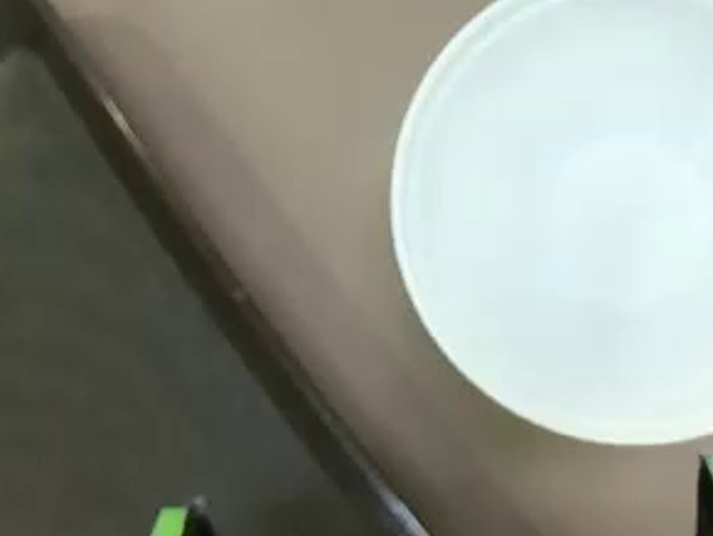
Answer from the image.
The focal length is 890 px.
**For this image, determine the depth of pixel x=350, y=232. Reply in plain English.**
0.259 m from the camera.

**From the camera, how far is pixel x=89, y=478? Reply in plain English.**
Close to 0.254 m.

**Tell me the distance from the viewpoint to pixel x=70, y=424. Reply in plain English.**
Roughly 0.256 m from the viewpoint.

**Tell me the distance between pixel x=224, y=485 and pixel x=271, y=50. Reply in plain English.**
They're about 0.131 m apart.

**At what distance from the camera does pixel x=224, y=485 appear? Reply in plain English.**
0.249 m from the camera.

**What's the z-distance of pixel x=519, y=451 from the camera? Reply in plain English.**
The camera is 0.246 m from pixel x=519, y=451.

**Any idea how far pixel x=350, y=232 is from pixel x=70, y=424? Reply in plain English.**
Looks like 0.102 m.

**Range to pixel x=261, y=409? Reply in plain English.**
Estimated at 0.248 m.

